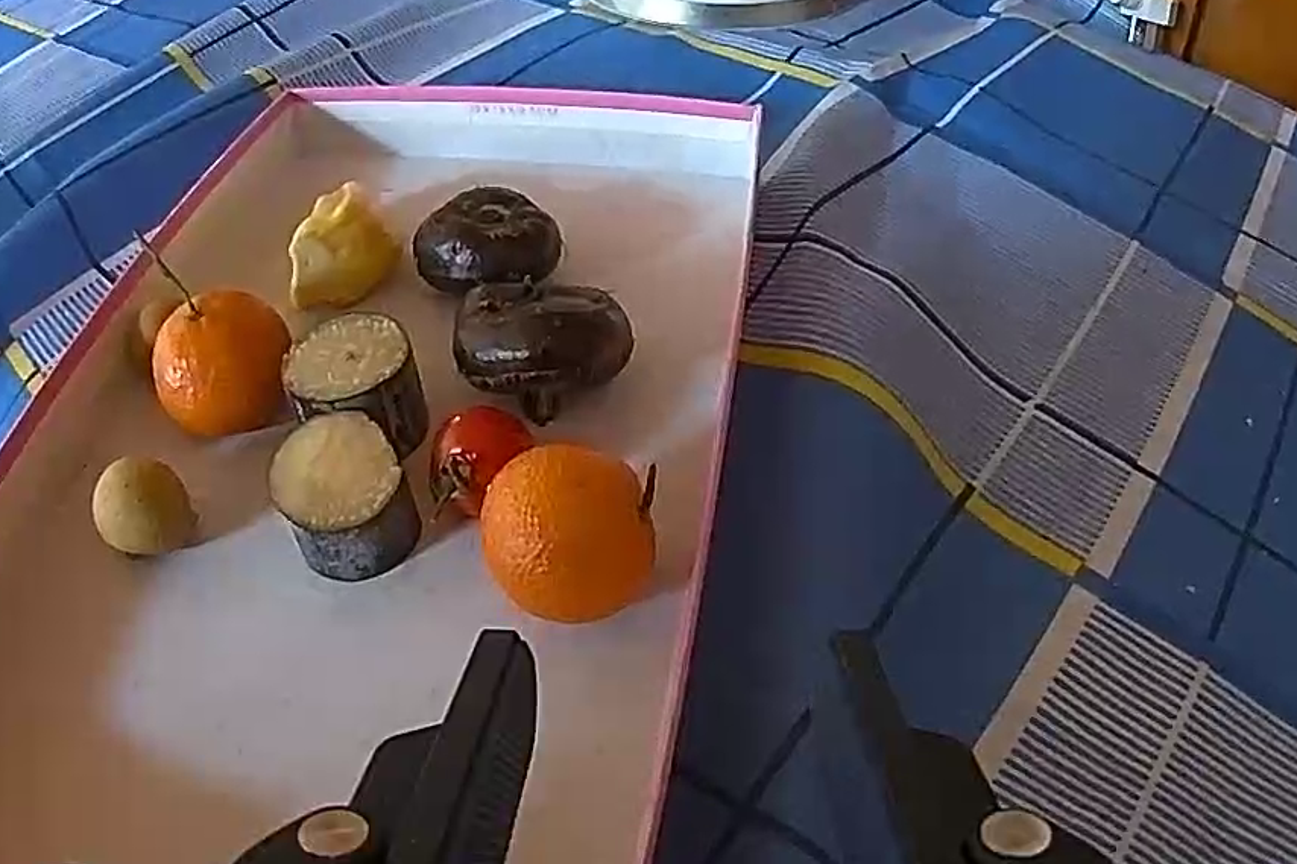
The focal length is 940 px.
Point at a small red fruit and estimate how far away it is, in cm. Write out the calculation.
Pixel: (479, 454)
Endpoints: (439, 496), (504, 410)
Size in pixels = √((504 − 439)² + (496 − 410)²) = 108 px
Real size ≈ 2.6 cm
Depth = focal length × real size ÷ size in pixels = 940 × 2.6 ÷ 108 = 22.6 cm
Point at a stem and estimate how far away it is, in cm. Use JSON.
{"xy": [170, 275], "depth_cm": 27.2}
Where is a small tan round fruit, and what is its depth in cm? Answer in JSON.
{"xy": [143, 506], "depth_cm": 20.6}
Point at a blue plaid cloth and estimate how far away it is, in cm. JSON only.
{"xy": [1223, 409], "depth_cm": 26.8}
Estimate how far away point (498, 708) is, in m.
0.100
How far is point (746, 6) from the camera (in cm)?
42.6
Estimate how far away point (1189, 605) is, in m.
0.218
